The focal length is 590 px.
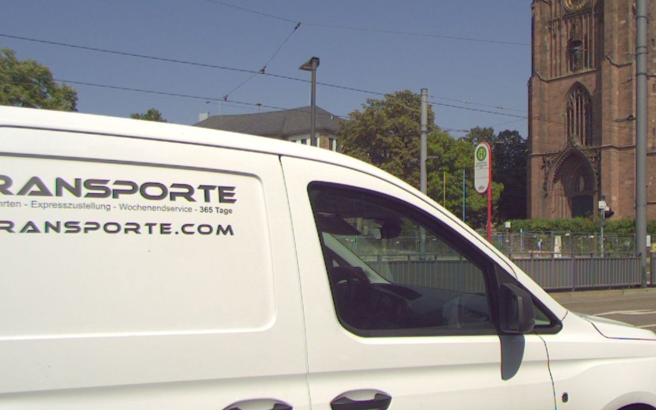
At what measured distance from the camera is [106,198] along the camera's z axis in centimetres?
172

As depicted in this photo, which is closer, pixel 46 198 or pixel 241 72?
pixel 46 198

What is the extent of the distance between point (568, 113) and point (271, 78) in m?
76.5

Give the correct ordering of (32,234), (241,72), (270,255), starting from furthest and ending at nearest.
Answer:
(241,72) → (270,255) → (32,234)

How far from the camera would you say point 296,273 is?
3134 millimetres

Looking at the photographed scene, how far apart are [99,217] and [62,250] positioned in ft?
0.44

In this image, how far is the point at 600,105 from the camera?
6556 centimetres

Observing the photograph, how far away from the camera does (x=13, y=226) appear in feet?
5.14

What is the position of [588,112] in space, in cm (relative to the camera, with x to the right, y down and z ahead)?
(3055, -1040, 6843)

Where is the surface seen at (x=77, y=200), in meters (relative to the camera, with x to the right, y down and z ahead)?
(-0.69, -0.01, 1.69)

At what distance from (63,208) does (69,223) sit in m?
0.06

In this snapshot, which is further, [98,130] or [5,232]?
[98,130]

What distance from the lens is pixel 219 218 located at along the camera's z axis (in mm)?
1822

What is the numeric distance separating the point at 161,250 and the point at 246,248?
251 mm

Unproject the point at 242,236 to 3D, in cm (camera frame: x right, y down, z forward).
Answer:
(-26, 9, 185)

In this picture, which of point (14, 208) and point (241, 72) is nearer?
point (14, 208)

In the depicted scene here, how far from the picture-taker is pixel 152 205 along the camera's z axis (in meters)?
1.77

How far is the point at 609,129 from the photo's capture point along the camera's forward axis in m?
65.1

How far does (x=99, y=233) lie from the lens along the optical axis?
1.66 m

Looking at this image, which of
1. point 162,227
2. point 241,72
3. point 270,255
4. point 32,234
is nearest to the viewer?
point 32,234

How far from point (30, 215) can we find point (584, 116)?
2968 inches

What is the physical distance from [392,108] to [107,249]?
235 ft

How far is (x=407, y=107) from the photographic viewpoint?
71.6 m
